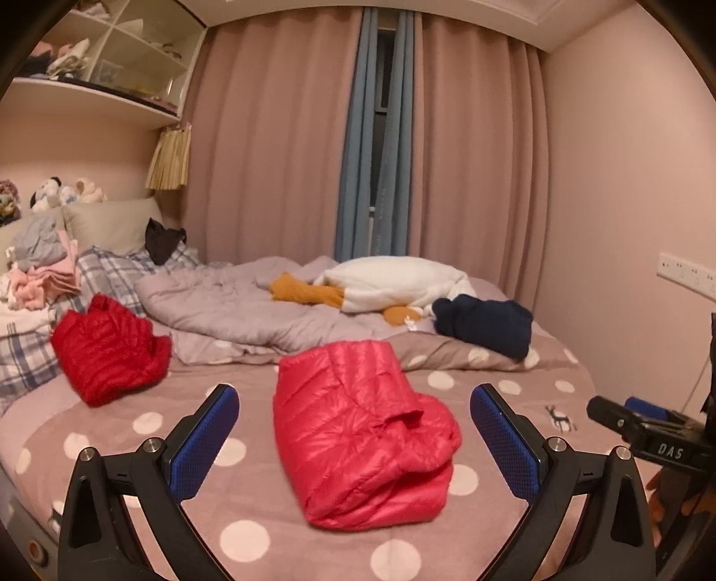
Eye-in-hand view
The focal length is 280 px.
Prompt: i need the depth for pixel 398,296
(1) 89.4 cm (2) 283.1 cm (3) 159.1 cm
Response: 1

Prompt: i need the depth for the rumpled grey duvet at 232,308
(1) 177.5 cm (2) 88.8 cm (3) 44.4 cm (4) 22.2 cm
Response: 2

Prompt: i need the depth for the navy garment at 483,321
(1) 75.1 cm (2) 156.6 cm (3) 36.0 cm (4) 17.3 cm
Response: 1

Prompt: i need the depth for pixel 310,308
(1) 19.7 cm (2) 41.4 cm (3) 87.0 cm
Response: 3

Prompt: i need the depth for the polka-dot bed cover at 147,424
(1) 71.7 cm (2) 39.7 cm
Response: 2

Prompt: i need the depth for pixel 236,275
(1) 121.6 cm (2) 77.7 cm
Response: 1

